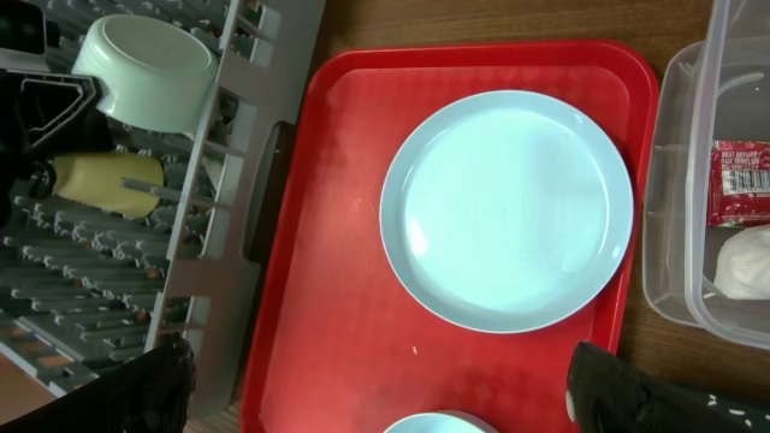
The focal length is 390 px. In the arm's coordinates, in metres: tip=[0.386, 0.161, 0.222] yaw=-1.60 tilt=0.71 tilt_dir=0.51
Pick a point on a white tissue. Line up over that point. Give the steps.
White tissue: pixel (741, 282)
Spot straight below the gripper: (501, 306)
Gap right in the image ≈ 0.136 m
Gap up in the image ≈ 0.018 m
Image right, in the arm's axes = (cos(yaw), sin(yaw)) = (cos(-1.60), sin(-1.60)) = (-0.029, -1.000)
Image up, in the arm's axes = (-sin(yaw), cos(yaw)) = (1.000, -0.029)
Move = gap right · image right + gap up · image up = 0.136 · (-0.029, -1.000) + 0.018 · (1.000, -0.029) = (0.014, -0.137) m
New position = tip + move = (0.386, 0.161) + (0.014, -0.137) = (0.400, 0.024) m
Distance to move = √(0.014² + (-0.137)²) = 0.138 m
Lined up to begin with (within 0.02 m)? 0.138 ≥ 0.02, so no
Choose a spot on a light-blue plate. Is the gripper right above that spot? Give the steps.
Light-blue plate: pixel (507, 203)
Spot straight below the gripper: (501, 306)
Gap right in the image ≈ 0.008 m
Gap up in the image ≈ 0.079 m
Image right, in the arm's axes = (cos(yaw), sin(yaw)) = (cos(-1.60), sin(-1.60)) = (-0.029, -1.000)
Image up, in the arm's axes = (-sin(yaw), cos(yaw)) = (1.000, -0.029)
Move = gap right · image right + gap up · image up = 0.008 · (-0.029, -1.000) + 0.079 · (1.000, -0.029) = (0.079, -0.010) m
New position = tip + move = (0.386, 0.161) + (0.079, -0.010) = (0.465, 0.151) m
Distance to move = √(0.079² + (-0.010)²) = 0.080 m
Lined up (within 0.02 m)? 0.080 ≥ 0.02, so no
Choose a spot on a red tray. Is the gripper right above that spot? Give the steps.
Red tray: pixel (362, 362)
Spot straight below the gripper: (501, 306)
Gap right in the image ≈ -0.122 m
Gap up in the image ≈ -0.052 m
Image right, in the arm's axes = (cos(yaw), sin(yaw)) = (cos(-1.60), sin(-1.60)) = (-0.029, -1.000)
Image up, in the arm's axes = (-sin(yaw), cos(yaw)) = (1.000, -0.029)
Move = gap right · image right + gap up · image up = -0.122 · (-0.029, -1.000) + (-0.052) · (1.000, -0.029) = (-0.048, 0.124) m
New position = tip + move = (0.386, 0.161) + (-0.048, 0.124) = (0.338, 0.285) m
Distance to move = √((-0.048)² + 0.124²) = 0.133 m
Lined up (within 0.02 m)? 0.133 ≥ 0.02, so no
